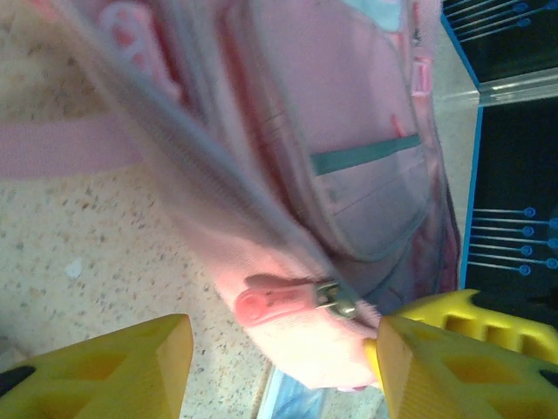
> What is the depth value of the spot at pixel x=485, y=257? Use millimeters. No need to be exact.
Estimated at 668 millimetres.
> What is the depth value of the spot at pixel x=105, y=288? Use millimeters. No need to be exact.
Estimated at 179 millimetres.
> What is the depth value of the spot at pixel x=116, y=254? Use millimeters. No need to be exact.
Estimated at 183 millimetres.
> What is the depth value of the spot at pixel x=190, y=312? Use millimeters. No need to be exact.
Estimated at 217 millimetres.
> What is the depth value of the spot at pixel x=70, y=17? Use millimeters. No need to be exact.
Estimated at 100 millimetres.
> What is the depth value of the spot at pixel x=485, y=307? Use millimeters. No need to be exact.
Estimated at 123 millimetres.
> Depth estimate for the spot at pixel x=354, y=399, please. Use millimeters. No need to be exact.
Estimated at 370 millimetres.
